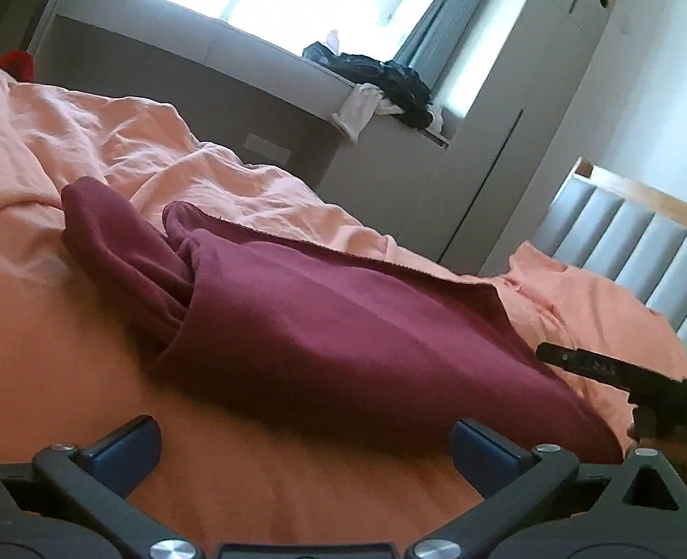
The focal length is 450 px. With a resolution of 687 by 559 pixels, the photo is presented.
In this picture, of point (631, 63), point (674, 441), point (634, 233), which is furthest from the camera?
point (631, 63)

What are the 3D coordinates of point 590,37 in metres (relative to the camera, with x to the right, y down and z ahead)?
(1.408, -1.375, 2.002)

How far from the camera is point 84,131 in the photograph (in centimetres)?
53.7

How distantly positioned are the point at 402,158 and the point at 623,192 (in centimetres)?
98.6

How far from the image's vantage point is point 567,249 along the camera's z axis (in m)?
1.596

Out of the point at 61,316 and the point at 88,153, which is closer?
the point at 61,316

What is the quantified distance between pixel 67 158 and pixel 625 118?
2.283m

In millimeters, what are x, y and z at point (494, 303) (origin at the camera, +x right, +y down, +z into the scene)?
(174, 26, 503)

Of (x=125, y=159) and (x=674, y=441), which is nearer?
(x=674, y=441)

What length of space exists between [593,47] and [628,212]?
130.1cm

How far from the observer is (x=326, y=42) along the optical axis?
2362 millimetres

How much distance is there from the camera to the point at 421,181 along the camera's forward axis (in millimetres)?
2080

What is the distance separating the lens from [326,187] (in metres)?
1.959

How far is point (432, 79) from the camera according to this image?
2.337 m

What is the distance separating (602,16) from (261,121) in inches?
81.51

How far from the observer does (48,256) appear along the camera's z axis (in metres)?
0.167

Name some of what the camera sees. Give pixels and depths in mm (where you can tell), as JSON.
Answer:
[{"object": "dark red garment", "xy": [301, 331]}, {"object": "padded grey headboard", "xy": [675, 265], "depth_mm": 1180}]

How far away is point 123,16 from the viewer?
4.681 ft
